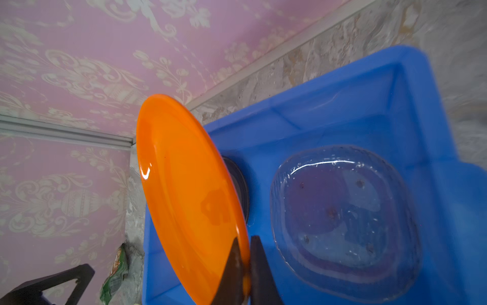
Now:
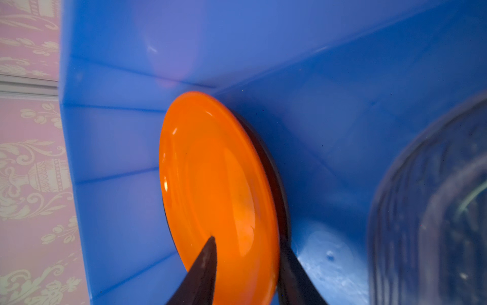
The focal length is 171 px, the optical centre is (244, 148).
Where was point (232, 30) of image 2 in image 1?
[233, 139]
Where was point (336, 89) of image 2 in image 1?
[265, 156]
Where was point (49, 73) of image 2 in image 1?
[101, 128]
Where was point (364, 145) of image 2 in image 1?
[272, 173]
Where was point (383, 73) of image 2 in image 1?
[275, 152]
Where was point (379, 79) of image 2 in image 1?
[275, 154]
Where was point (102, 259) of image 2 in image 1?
[154, 234]
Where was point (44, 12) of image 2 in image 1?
[128, 102]
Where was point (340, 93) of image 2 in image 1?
[266, 157]
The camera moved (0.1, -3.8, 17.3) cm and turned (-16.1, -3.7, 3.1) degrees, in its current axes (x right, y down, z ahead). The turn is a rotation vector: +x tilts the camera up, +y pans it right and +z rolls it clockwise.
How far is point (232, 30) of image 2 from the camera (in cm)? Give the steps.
Same point in image 1: (233, 139)
Lens distortion: small, but non-square pixels can throw off triangulation
Depth by eye ≈ 6.9 cm
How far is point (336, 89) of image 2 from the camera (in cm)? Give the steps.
Same point in image 1: (265, 156)
Lens distortion: small
Without the rotation = (265, 156) rotated by (16.1, 3.7, -3.1) degrees = (276, 106)
Shift in x = 276 - 336 = -60 px
Pixels from centre = 276 - 244 = 32 px
Depth = (focal length × move right - pixels from centre × move ahead) / shift = (171 × 0.1 - 32 × 17.3) / (-60) = (17.1 - 553.6) / (-60) = -536.5 / (-60) = 8.9 cm
